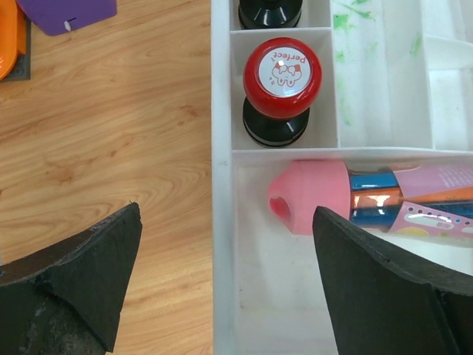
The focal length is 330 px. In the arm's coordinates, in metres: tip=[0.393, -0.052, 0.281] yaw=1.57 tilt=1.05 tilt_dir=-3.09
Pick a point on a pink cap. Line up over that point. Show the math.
Pink cap: at (310, 185)
Where the gripper would land: (227, 212)
Gap right in the picture ~ 0.042 m
Gap up in the picture ~ 0.015 m
Picture right, in the arm's axes = (cos(yaw), sin(yaw)) = (cos(1.57), sin(1.57)) = (0.001, 1.000)
Picture up, in the arm's axes = (-sin(yaw), cos(yaw)) = (-1.000, 0.001)
Move = gap right * picture right + gap up * picture up = 0.042 * (0.001, 1.000) + 0.015 * (-1.000, 0.001) = (-0.015, 0.042) m
Target = tip + move = (0.393, -0.052) + (-0.015, 0.042) = (0.378, -0.010) m
Length of the move = sqrt((-0.015)**2 + 0.042**2) = 0.045 m
Lined up before the move (within 0.02 m)? 0.045 >= 0.02, so no
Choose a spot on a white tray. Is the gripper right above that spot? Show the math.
White tray: at (412, 102)
Where the gripper would land: (227, 212)
Gap right in the picture ~ 0.107 m
Gap up in the picture ~ 0.068 m
Picture right, in the arm's axes = (cos(yaw), sin(yaw)) = (cos(1.57), sin(1.57)) = (0.001, 1.000)
Picture up, in the arm's axes = (-sin(yaw), cos(yaw)) = (-1.000, 0.001)
Move = gap right * picture right + gap up * picture up = 0.107 * (0.001, 1.000) + 0.068 * (-1.000, 0.001) = (-0.068, 0.107) m
Target = tip + move = (0.393, -0.052) + (-0.068, 0.107) = (0.325, 0.055) m
Length of the move = sqrt((-0.068)**2 + 0.107**2) = 0.127 m
Lined up (within 0.02 m)? 0.127 >= 0.02, so no
